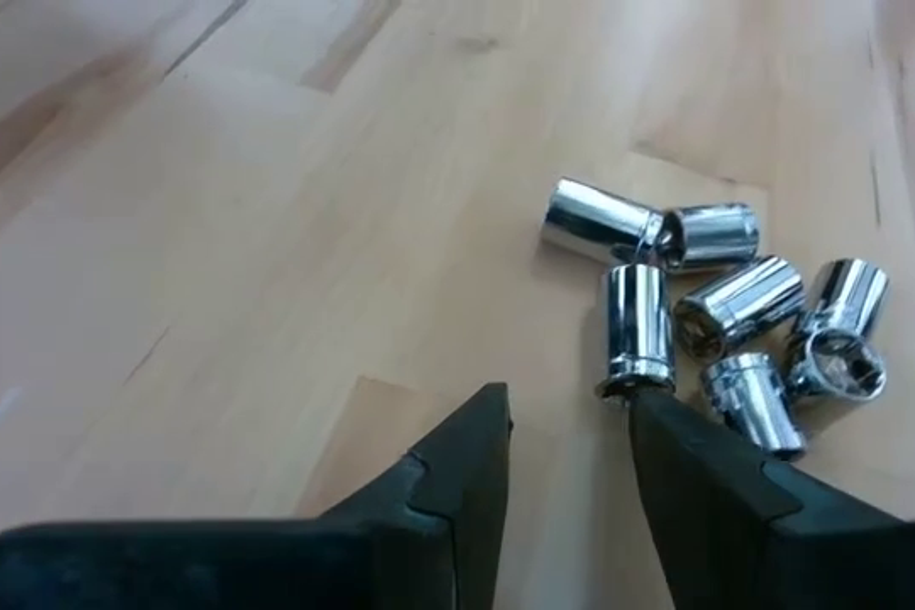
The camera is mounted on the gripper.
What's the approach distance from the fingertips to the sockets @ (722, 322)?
0.015 metres
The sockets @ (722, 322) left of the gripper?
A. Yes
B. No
B
